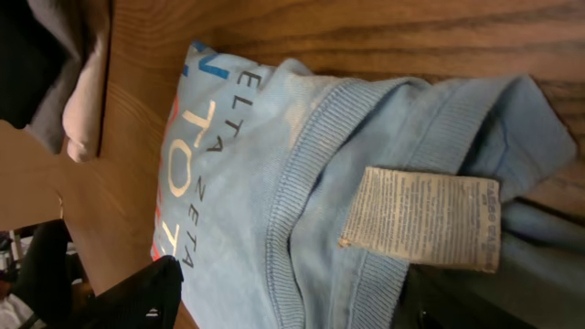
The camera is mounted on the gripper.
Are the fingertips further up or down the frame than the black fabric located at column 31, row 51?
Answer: Down
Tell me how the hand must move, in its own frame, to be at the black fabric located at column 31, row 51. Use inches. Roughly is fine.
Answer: 13 inches left; 2 inches up; 12 inches forward
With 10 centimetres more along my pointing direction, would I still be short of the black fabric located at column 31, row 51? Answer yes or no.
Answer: Yes
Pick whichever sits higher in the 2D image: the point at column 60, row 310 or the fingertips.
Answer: The fingertips
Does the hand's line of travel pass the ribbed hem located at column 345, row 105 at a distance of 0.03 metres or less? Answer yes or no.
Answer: No
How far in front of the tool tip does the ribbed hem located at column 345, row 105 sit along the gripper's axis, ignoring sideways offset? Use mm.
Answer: Roughly 43 millimetres
